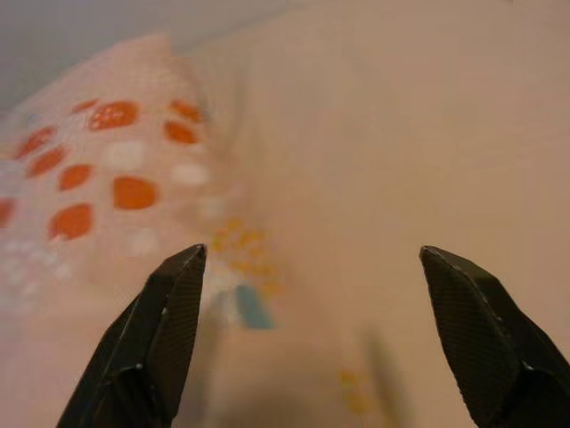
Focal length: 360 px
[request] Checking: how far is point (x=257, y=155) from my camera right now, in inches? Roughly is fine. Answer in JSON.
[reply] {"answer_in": 17}
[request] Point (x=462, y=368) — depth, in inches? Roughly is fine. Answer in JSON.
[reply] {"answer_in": 3}
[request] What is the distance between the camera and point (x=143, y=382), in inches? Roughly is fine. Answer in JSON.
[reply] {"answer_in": 3}
